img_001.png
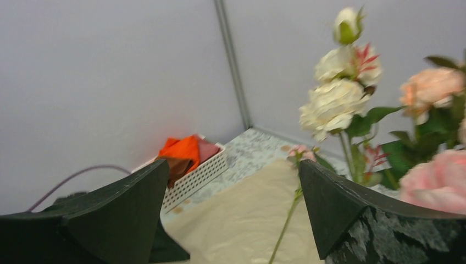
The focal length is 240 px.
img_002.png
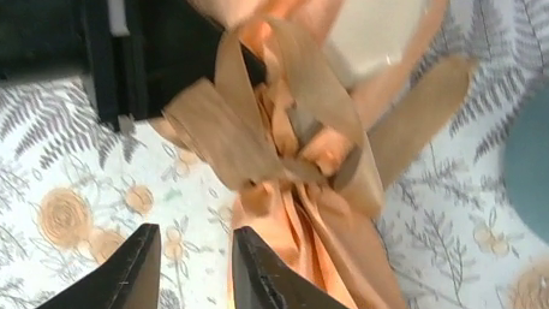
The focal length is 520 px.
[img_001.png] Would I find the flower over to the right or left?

Right

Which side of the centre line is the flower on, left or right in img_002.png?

Left

